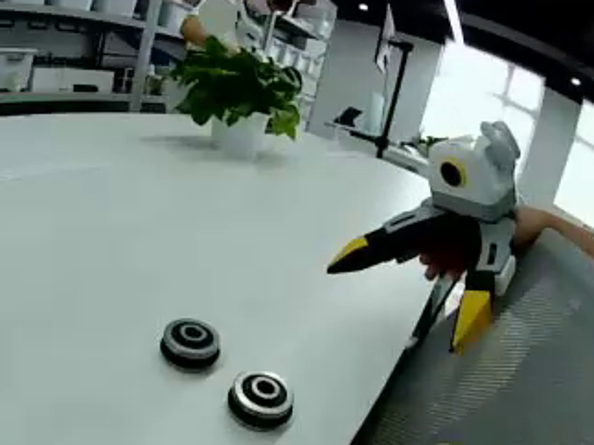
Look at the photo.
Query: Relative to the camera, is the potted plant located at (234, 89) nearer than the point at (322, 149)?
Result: yes
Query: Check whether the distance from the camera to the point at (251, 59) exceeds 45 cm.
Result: yes
